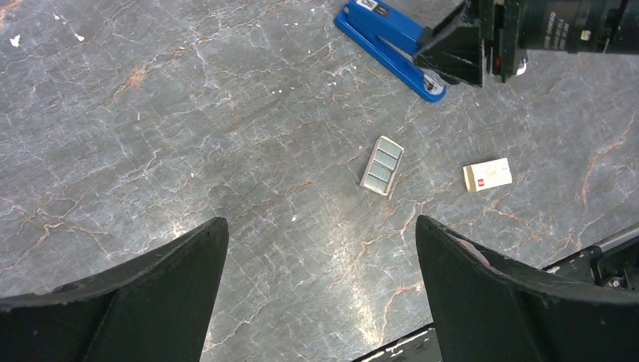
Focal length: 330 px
> How much distance separates the camera from the staples at pixel x=382, y=165 in inches? Format: JSON
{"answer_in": 14.2}
> Please compare the surface at x=300, y=326 and the surface at x=477, y=161 and say which is nearer to the camera. Format: JSON
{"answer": "surface at x=300, y=326"}
> Is it the surface at x=117, y=329 or the surface at x=284, y=26 that's closer to the camera? Format: JSON
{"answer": "surface at x=117, y=329"}
> Could you estimate how far the surface at x=122, y=107 is from the camera in inches? Format: JSON
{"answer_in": 11.7}
> Let me know the depth of the surface at x=205, y=179. I need it in inches. Format: JSON
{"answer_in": 12.3}
